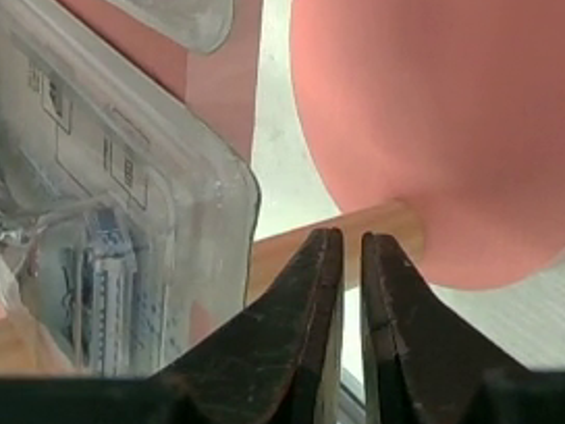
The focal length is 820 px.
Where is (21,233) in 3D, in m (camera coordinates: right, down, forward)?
(-0.063, 0.005, 0.205)

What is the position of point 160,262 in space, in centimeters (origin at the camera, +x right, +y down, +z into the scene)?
(-2.4, 1.0, 16.9)

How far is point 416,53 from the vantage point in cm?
32.3

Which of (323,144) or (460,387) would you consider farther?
(323,144)

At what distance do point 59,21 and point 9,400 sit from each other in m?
0.16

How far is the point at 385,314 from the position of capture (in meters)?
0.10

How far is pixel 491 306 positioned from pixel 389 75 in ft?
0.37

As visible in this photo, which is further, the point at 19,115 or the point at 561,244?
the point at 561,244

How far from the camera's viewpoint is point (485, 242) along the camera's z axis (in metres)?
0.32

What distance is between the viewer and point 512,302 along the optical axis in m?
0.35

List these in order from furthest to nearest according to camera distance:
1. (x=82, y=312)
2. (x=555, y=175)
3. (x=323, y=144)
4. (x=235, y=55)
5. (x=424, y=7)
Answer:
1. (x=323, y=144)
2. (x=424, y=7)
3. (x=555, y=175)
4. (x=82, y=312)
5. (x=235, y=55)

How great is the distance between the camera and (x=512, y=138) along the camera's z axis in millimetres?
296

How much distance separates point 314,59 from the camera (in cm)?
37.7

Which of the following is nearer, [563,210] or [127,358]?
[127,358]

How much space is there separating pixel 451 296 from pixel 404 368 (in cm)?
30.5

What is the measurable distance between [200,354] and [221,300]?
0.08 m

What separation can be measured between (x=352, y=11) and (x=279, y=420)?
0.30 metres

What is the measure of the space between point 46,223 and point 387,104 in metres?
0.18

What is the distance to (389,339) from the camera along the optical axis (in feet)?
0.30

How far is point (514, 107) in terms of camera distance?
0.955 ft

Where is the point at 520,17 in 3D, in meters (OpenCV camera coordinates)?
(0.084, -0.069, 0.279)

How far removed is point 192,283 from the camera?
16.9cm

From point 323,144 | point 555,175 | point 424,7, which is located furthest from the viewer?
point 323,144
